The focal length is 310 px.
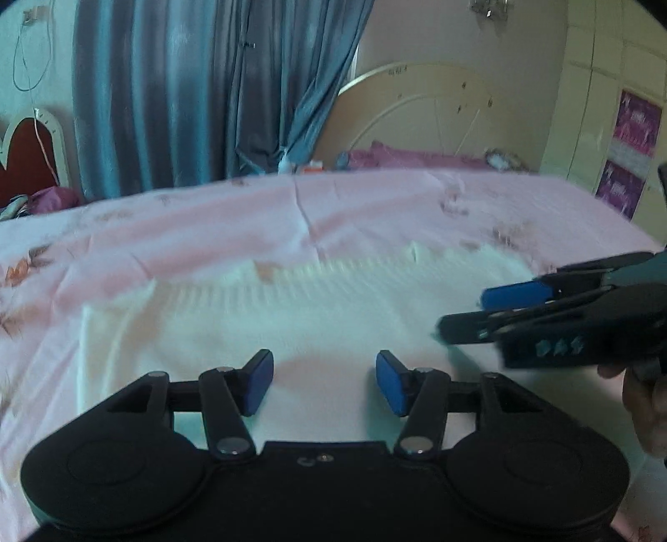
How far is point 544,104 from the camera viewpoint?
170.5 centimetres

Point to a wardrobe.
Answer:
(604, 125)

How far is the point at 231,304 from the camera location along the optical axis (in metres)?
0.213

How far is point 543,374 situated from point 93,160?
159.7 cm

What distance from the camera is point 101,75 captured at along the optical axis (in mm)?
811

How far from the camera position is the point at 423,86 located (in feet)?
4.581

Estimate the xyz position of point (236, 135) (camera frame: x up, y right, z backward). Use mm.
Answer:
(649, -397, -1220)

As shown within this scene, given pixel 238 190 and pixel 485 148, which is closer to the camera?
pixel 238 190

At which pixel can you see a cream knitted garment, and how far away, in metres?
(292, 317), 0.209 metres

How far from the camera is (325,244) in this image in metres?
0.291

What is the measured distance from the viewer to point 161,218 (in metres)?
0.299

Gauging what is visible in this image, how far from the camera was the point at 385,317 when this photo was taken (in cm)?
21.6

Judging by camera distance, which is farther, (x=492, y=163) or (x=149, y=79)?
(x=492, y=163)

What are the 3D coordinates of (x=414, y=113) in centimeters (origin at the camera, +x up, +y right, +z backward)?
(93.3, 48.9, -147.8)

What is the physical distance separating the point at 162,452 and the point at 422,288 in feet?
0.749

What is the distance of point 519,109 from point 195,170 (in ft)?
7.106

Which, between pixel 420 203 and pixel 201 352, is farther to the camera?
pixel 420 203

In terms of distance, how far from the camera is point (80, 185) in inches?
42.02

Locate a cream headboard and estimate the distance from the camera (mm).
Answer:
[416,112], 1479 mm

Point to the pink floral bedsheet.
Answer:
[208, 224]

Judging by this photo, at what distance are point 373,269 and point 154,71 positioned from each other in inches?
52.81
